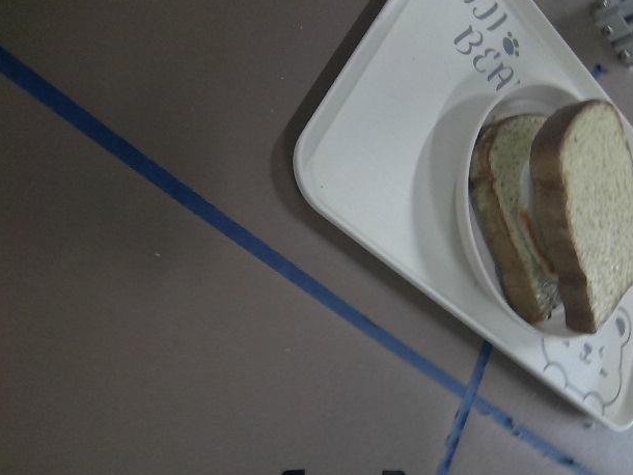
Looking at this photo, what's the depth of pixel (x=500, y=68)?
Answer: Approx. 38.3 cm.
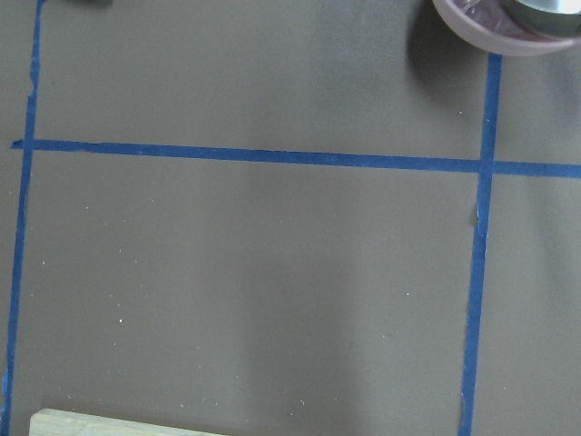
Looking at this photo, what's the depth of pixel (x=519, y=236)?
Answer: Approx. 32.5 cm.
